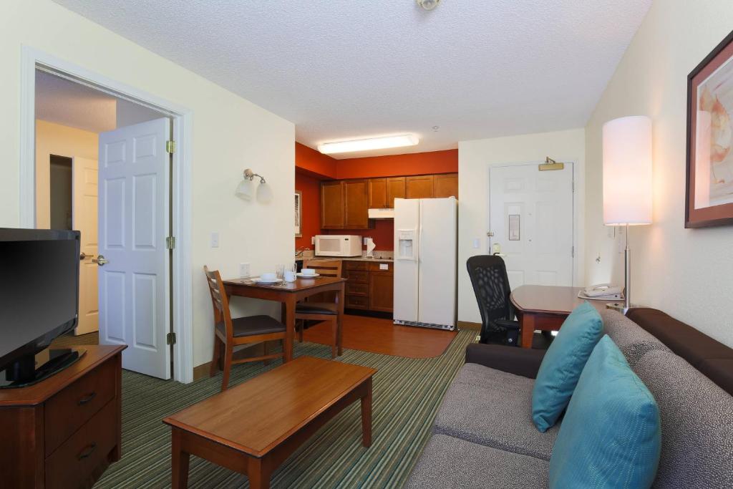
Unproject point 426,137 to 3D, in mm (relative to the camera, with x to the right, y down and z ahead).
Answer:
(740, -1314, 4496)

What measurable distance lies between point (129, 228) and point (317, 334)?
227 cm

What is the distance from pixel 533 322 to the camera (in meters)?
2.13

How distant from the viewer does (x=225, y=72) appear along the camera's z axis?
2850mm

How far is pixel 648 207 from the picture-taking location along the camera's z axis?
184 centimetres

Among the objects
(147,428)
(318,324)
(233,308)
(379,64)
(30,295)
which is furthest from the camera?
(318,324)

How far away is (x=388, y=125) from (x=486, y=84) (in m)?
1.32

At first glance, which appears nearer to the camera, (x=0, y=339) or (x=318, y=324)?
(x=0, y=339)

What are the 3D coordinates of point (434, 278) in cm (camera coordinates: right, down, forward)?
(87, 43, 468)

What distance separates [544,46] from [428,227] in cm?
256

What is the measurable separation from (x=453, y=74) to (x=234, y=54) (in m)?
1.61

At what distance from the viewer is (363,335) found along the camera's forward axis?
4363 millimetres

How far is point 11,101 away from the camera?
1.84m

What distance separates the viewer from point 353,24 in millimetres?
2205

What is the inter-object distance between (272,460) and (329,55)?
2.45 m

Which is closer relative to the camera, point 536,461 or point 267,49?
point 536,461

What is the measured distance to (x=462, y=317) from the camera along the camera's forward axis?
15.4ft

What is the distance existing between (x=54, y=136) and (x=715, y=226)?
548 cm

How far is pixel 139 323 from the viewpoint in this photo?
9.72 ft

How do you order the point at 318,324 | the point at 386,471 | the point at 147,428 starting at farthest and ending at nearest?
the point at 318,324, the point at 147,428, the point at 386,471

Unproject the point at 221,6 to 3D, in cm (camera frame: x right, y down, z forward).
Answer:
(-81, -133, 205)

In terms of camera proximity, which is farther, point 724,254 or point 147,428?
point 147,428

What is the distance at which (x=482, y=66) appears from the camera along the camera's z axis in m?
2.69
